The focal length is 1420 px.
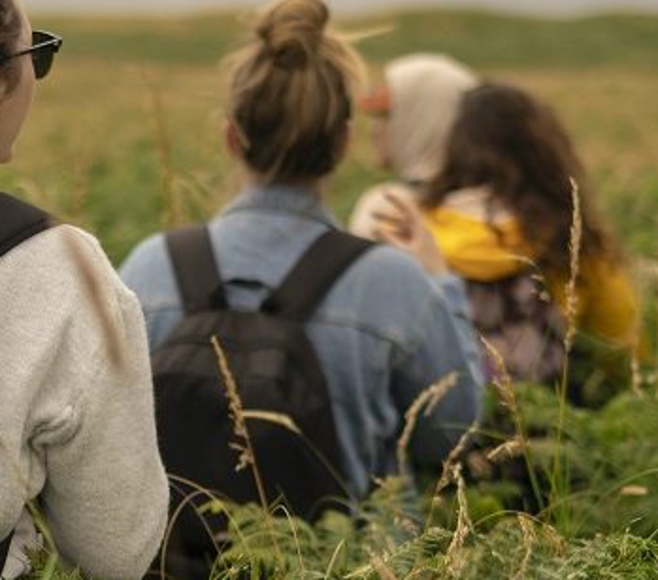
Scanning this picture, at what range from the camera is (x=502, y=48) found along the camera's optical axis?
60.7m

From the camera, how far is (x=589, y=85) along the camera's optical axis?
4444 centimetres

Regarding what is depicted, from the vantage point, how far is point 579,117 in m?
30.2

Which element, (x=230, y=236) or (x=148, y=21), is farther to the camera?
(x=148, y=21)

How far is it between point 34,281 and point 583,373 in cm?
389

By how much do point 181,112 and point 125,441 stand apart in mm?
31476

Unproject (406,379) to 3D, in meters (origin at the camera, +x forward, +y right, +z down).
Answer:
(4.63, 0.25, 0.29)

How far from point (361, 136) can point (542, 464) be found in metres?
20.8

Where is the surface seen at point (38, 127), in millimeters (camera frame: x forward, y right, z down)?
(23631, -4858, -2736)

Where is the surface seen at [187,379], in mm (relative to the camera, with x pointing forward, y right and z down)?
(4210, -421, 266)

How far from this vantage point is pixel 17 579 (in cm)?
297

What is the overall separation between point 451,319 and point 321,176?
639 mm

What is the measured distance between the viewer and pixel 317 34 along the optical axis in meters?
4.78

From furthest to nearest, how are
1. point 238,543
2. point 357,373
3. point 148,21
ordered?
point 148,21, point 357,373, point 238,543

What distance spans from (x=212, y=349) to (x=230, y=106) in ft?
3.14

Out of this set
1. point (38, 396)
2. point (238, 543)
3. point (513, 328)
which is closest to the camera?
point (38, 396)

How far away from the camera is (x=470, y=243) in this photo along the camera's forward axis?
589 centimetres

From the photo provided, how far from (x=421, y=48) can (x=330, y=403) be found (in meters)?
55.3

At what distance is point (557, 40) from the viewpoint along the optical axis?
2537 inches

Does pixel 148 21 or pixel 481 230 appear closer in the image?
pixel 481 230

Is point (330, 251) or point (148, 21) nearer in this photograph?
point (330, 251)

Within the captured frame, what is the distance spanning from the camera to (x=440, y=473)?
504 cm

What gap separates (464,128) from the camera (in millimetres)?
6150
